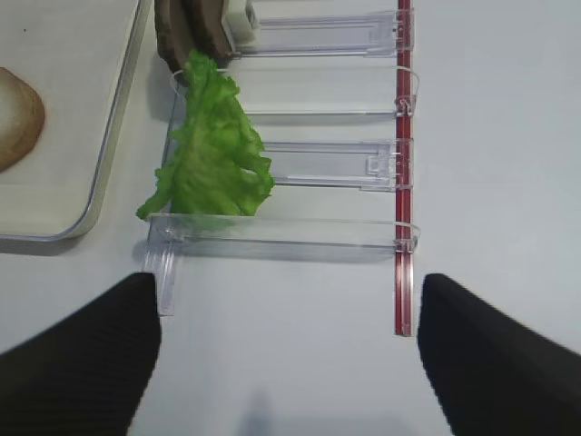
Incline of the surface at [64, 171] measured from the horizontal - 1°
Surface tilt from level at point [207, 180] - 56°
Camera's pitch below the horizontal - 70°
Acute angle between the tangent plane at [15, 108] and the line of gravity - 88°
